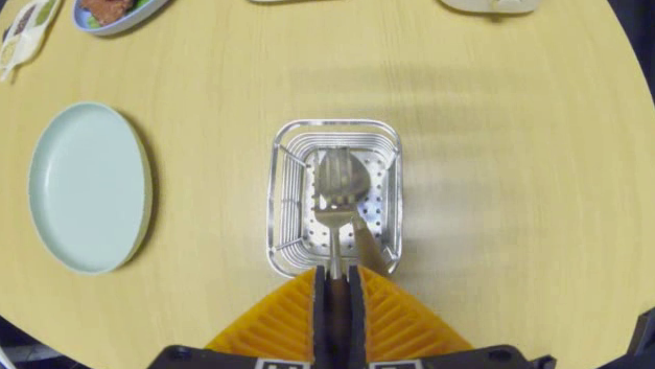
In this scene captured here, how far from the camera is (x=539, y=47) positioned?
27.6cm

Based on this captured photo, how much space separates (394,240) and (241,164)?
15.7 cm

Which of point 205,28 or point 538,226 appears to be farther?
point 205,28

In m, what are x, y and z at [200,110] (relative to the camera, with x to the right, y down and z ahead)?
(-0.131, -0.082, 0.319)

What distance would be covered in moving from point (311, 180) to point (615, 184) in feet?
1.02

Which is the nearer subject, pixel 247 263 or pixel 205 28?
pixel 247 263

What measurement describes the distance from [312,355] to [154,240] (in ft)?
0.91

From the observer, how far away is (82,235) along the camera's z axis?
0.31 metres

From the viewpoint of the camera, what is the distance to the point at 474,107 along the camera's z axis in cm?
28.3

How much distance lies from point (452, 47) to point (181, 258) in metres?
0.36

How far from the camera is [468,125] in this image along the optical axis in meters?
0.28

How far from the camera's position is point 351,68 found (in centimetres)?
30.2

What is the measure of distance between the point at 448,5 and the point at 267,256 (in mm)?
340

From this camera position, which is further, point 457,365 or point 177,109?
point 177,109

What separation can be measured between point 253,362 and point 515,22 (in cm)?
39.2

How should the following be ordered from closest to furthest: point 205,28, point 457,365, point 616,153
1. point 457,365
2. point 616,153
3. point 205,28

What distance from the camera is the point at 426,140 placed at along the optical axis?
286 mm

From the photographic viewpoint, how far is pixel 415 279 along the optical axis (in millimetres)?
277

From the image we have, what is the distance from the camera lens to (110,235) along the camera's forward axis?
305 millimetres

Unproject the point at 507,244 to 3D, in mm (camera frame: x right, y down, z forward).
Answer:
(158, 68, 269)

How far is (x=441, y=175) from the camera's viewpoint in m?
0.28

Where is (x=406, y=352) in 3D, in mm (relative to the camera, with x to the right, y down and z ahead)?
(22, 58, 85)

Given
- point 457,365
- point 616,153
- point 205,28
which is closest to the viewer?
point 457,365
